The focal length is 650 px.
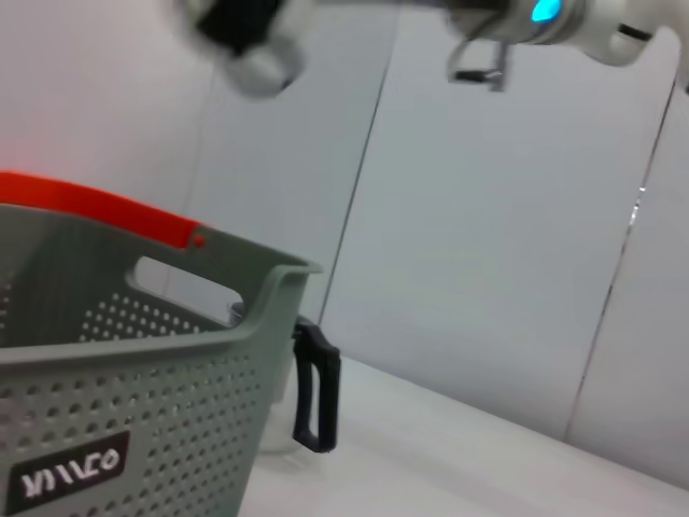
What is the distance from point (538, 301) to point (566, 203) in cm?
13.8

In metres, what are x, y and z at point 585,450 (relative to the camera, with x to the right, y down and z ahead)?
(0.330, 0.252, 0.884)

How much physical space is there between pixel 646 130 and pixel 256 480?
25.73 inches

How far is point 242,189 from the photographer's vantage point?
75.1 cm

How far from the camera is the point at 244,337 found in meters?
0.34

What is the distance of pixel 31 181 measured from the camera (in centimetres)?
49.3

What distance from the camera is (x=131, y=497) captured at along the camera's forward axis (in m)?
0.31

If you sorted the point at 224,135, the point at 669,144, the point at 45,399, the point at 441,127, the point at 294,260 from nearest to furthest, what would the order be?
the point at 45,399 → the point at 294,260 → the point at 224,135 → the point at 669,144 → the point at 441,127

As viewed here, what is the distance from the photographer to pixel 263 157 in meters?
0.77

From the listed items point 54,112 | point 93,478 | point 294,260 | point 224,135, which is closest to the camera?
point 93,478

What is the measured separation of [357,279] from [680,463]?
49.5 centimetres

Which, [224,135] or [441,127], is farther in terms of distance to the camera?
[441,127]

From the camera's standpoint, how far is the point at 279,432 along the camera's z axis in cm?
63.9

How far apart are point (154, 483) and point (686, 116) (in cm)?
78.4

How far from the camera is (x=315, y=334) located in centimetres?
57.9

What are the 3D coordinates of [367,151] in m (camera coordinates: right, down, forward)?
(0.045, -0.169, 0.998)

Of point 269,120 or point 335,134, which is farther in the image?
point 335,134

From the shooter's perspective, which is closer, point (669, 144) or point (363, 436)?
point (363, 436)

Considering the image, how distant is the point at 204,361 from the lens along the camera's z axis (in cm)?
32.7

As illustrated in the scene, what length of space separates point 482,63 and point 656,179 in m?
0.28

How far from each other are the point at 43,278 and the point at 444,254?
1.927 feet

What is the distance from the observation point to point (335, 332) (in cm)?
102.7

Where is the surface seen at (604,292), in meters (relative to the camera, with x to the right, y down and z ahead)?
(0.351, 0.040, 0.870)
